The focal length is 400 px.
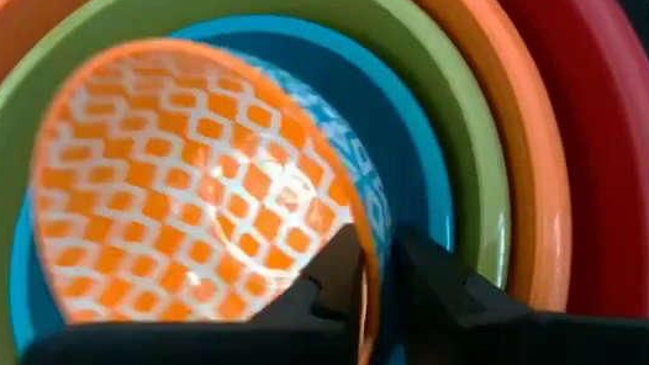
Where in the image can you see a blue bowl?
(410, 122)

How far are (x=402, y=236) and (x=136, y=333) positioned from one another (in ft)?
0.23

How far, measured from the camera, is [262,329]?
0.04 metres

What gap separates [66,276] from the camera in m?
0.13

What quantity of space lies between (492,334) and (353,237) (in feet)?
0.14

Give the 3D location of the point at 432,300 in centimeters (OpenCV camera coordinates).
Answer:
(2.0, 2.1, 7.3)

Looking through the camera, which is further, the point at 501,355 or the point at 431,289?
the point at 431,289

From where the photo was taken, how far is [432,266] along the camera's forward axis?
0.08 metres

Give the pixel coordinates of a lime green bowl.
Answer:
(459,96)

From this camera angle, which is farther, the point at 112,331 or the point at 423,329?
the point at 423,329

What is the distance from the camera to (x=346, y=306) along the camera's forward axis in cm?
6.4

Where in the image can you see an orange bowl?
(527,135)

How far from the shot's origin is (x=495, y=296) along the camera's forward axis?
0.216 feet

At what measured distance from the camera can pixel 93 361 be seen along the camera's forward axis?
3.6 centimetres

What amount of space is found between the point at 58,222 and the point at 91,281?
2.3 cm

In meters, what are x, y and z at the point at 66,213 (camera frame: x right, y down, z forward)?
(-0.086, 0.010, 0.134)

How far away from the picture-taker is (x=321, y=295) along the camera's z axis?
0.07 metres

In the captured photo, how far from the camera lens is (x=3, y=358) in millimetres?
147

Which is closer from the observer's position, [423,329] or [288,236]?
[423,329]
